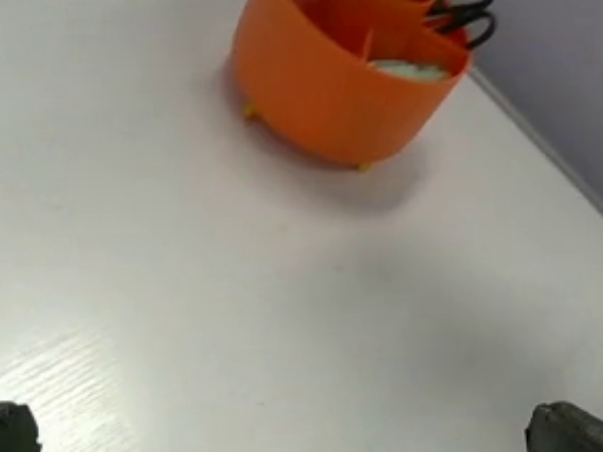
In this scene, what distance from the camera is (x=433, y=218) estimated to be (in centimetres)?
59.9

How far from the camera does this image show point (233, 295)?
1.551 ft

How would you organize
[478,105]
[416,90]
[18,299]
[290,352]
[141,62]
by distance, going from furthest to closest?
1. [478,105]
2. [141,62]
3. [416,90]
4. [290,352]
5. [18,299]

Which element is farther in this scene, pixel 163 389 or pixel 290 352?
pixel 290 352

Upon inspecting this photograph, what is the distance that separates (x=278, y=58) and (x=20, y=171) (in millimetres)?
172

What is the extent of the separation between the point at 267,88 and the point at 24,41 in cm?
15.1

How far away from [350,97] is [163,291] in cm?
17.0

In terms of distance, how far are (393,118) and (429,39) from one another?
62mm

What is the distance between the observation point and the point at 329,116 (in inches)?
21.08

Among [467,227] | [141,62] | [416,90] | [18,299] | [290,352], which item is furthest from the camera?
[467,227]

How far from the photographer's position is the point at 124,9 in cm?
59.0

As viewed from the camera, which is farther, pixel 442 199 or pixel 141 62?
pixel 442 199

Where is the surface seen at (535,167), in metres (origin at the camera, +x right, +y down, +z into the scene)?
(0.197, -0.048, 0.709)

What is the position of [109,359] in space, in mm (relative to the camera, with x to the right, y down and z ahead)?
(-95, 66, 410)

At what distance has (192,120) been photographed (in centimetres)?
55.0

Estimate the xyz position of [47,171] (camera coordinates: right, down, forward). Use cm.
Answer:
(-14.0, -2.9, 46.9)

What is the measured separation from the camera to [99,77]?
0.535 meters

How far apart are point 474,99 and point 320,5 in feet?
0.774

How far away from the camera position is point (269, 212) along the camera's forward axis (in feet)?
1.732

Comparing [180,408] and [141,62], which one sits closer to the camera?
[180,408]

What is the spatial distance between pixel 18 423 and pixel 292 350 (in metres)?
0.331

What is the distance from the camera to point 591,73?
753 mm

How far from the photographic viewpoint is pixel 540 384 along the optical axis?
21.30 inches
